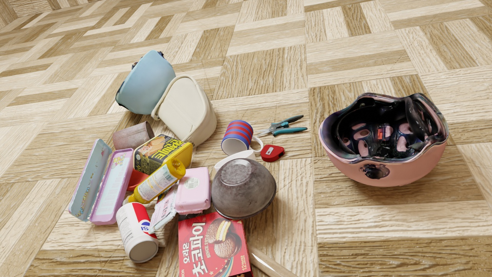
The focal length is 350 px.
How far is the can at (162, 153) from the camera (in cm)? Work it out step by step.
Edges: (134, 158), (192, 146)
Real span ≈ 16.0 cm
Span in pixels = √((192 − 134)² + (158 − 146)²) = 59 px
Depth = focal length × real span ÷ span in pixels = 350 × 16.0 ÷ 59 = 94.9 cm
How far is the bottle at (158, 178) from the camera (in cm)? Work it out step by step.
Edges: (123, 204), (178, 159)
Real span ≈ 17.2 cm
Span in pixels = √((178 − 123)² + (204 − 159)²) = 71 px
Depth = focal length × real span ÷ span in pixels = 350 × 17.2 ÷ 71 = 84.8 cm
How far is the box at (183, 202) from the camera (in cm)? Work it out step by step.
Edges: (206, 167), (148, 233)
Real span ≈ 20.3 cm
Span in pixels = √((206 − 148)² + (233 − 167)²) = 88 px
Depth = focal length × real span ÷ span in pixels = 350 × 20.3 ÷ 88 = 80.7 cm
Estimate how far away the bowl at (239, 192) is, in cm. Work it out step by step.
Edges: (211, 188), (276, 188)
Real span ≈ 13.9 cm
Span in pixels = 276 − 211 = 65 px
Depth = focal length × real span ÷ span in pixels = 350 × 13.9 ÷ 65 = 74.8 cm
